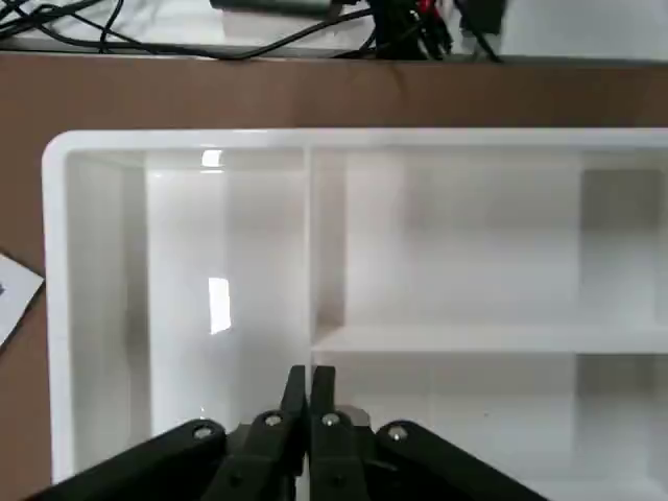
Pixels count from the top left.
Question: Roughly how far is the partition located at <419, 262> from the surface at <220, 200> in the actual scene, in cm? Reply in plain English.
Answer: The estimated distance from the surface at <220, 200> to the partition located at <419, 262> is 8.5cm.

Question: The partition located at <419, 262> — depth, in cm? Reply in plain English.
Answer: From the lens, the partition located at <419, 262> is about 16.3cm away.

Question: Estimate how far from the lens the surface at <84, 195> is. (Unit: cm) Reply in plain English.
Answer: Measured from the camera, the surface at <84, 195> is 14.2cm away.

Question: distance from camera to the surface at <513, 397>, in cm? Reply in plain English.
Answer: The range from the camera to the surface at <513, 397> is 16.4cm.

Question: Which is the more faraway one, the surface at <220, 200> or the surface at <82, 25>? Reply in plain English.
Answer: Given the surface at <220, 200> and the surface at <82, 25>, the farther one from the lens is the surface at <82, 25>.

